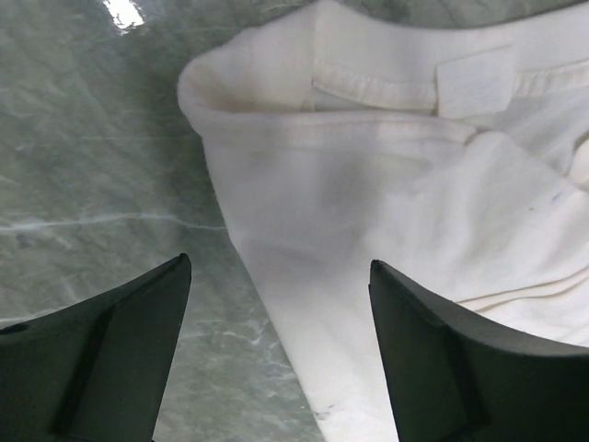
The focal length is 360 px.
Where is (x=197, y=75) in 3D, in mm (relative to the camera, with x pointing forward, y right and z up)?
(131, -35, 54)

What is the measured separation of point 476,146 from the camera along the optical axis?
15.8 cm

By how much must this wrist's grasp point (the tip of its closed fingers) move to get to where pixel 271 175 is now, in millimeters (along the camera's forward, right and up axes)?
(7, -4, 38)

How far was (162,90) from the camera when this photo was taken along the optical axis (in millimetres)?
132

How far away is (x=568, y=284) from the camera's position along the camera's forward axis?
20.6 cm

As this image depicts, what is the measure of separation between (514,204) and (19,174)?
0.728ft

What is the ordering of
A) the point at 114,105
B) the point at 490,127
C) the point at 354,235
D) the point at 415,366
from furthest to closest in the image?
the point at 354,235 → the point at 490,127 → the point at 114,105 → the point at 415,366

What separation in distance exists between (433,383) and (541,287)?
16.9 cm

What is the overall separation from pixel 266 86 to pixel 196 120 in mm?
30

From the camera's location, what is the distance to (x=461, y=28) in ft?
0.432

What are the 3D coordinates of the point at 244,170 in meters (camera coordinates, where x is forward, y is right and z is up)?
(0.154, -0.021, 0.022)

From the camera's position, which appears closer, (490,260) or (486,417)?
(486,417)

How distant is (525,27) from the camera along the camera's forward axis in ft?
0.441

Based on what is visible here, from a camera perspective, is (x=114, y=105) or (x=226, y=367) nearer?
(x=114, y=105)

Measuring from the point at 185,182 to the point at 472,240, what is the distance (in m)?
0.146

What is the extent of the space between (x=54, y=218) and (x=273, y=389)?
183 millimetres

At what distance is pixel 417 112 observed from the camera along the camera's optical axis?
0.484 ft

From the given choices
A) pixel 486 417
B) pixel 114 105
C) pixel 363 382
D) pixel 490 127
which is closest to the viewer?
pixel 486 417

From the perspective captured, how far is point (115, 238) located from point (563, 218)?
221 mm

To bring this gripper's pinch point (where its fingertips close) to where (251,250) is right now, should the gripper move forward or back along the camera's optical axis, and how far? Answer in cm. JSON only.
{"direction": "forward", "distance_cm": 3.0}

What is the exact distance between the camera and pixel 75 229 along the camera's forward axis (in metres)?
0.160

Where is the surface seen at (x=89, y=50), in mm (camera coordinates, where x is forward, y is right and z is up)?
(121, -69, 59)

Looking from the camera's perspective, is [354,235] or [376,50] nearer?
[376,50]

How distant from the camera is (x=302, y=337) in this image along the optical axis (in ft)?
0.740

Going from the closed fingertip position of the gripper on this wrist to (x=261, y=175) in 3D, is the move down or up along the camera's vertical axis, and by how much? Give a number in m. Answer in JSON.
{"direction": "up", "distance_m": 0.038}

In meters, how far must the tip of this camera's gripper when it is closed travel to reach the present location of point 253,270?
0.042

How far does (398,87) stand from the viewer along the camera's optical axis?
0.142 metres
